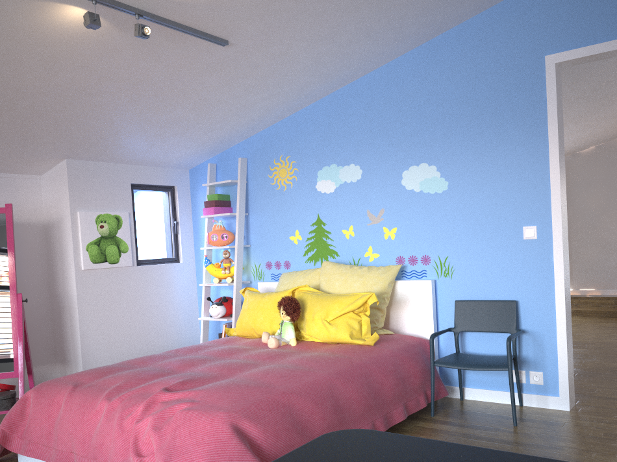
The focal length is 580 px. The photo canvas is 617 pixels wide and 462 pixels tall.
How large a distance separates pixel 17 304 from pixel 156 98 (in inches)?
63.7

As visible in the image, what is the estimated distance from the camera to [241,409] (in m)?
2.38

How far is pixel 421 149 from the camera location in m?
3.96

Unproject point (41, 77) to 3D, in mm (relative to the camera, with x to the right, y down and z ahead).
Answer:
(-1438, -824, 3164)

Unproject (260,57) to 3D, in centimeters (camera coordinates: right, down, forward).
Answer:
(-29, -105, 356)

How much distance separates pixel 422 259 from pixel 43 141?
8.86ft

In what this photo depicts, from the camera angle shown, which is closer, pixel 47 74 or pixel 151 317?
pixel 47 74

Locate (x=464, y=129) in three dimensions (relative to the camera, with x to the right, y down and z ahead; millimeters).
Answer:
(1014, -657, 3778)

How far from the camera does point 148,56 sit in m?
3.22

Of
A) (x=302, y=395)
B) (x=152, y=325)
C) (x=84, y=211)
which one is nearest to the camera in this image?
(x=302, y=395)

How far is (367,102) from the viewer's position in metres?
4.20

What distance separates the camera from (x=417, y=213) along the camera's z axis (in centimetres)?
398

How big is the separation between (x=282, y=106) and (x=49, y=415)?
2.66 metres

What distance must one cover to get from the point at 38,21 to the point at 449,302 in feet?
9.37

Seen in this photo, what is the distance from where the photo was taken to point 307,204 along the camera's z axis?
4.53 meters

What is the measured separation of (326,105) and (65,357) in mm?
2804

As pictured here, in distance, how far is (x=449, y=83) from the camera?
384 centimetres

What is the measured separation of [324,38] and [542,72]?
4.33 ft

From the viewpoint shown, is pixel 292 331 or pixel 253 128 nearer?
pixel 292 331

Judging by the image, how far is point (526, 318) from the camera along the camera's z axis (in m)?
3.55

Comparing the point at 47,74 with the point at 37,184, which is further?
the point at 37,184

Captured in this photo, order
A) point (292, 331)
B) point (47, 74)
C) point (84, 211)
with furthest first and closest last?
1. point (84, 211)
2. point (292, 331)
3. point (47, 74)

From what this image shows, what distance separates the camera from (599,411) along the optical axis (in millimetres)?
3359
